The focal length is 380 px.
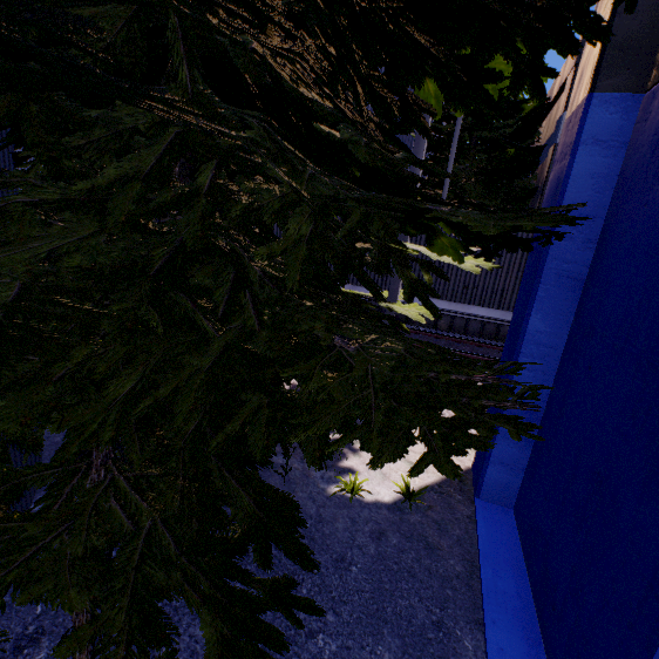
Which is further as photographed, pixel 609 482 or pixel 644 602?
pixel 609 482

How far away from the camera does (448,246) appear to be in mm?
4540

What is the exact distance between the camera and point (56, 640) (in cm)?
284

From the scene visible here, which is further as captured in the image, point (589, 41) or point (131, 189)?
point (131, 189)

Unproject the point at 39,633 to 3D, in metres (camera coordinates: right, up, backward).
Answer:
(-2.30, -2.42, -2.88)

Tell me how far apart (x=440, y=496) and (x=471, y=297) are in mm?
7731

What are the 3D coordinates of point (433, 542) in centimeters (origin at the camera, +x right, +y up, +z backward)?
(124, -254, -432)

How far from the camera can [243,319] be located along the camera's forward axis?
2799mm

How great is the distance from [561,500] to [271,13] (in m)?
4.47

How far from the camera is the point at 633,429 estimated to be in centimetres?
263

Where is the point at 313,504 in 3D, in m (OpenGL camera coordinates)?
(-0.20, -2.26, -4.71)

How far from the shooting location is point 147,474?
196 cm

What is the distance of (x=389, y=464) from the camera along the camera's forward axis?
19.0ft

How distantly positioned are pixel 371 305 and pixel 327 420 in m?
4.28

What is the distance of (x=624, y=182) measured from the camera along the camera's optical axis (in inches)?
152

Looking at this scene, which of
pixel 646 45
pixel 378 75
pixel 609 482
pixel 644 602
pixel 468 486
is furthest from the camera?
pixel 468 486

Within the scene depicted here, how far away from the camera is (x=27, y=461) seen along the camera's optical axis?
159 inches

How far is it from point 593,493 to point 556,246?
2692mm

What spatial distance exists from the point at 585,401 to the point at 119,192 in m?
4.28

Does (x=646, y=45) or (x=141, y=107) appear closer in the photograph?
(x=141, y=107)

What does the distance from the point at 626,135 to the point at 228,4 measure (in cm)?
407

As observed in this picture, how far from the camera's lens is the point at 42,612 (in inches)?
119

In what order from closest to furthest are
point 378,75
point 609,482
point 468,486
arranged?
point 609,482 → point 378,75 → point 468,486
